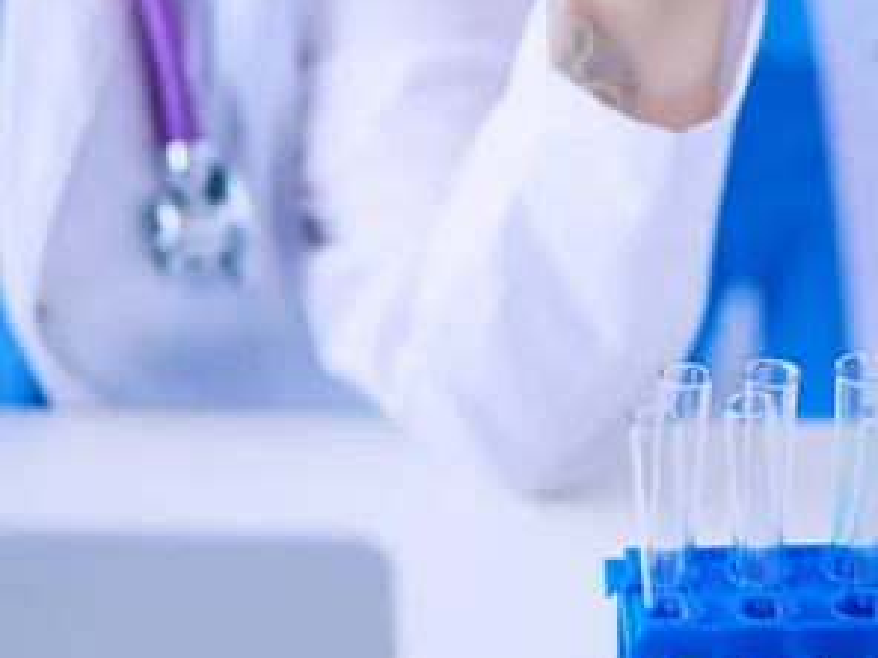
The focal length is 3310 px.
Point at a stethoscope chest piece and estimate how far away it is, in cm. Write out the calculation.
Pixel: (200, 214)
Edge pixels: (188, 143), (209, 277)
Span in the image = √((209 − 188)² + (277 − 143)²) = 136 px
True span ≈ 5.7 cm
Depth = focal length × true span ÷ span in the image = 3310 × 5.7 ÷ 136 = 138.7 cm
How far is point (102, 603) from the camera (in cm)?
87.9
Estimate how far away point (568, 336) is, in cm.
127.0
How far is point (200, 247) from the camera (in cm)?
140.6
